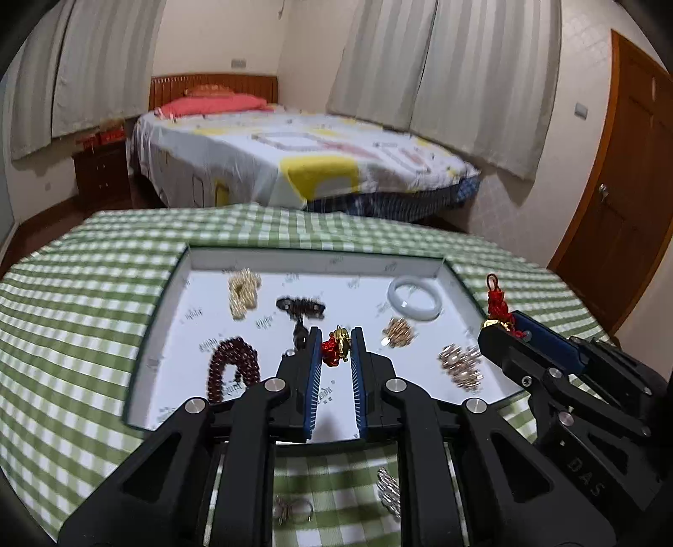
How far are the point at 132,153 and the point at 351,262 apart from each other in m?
2.34

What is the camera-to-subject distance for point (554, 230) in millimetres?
1190

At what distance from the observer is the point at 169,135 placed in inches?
33.77

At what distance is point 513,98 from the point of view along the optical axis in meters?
0.99

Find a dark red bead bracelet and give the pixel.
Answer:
(231,370)

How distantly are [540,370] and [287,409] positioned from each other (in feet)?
0.34

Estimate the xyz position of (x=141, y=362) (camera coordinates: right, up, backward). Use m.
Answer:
(-0.148, -0.069, -0.147)

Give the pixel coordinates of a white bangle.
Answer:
[414, 297]

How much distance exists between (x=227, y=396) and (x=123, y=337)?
129mm

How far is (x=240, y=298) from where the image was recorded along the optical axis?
24.6cm

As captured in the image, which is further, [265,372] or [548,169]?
[548,169]

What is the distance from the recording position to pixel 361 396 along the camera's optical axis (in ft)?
0.25

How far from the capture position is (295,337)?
0.733 ft

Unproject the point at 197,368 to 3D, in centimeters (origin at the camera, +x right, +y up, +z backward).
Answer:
(-11.7, -8.1, -18.4)

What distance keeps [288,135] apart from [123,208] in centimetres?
147.0

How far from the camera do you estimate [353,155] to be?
2.030 ft

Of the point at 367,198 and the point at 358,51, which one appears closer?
the point at 367,198

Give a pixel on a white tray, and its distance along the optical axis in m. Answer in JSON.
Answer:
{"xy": [454, 274], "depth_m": 0.311}

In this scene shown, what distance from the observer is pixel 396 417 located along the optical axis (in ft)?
0.22

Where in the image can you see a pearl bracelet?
(244, 295)

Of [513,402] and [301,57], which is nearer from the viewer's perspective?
[513,402]
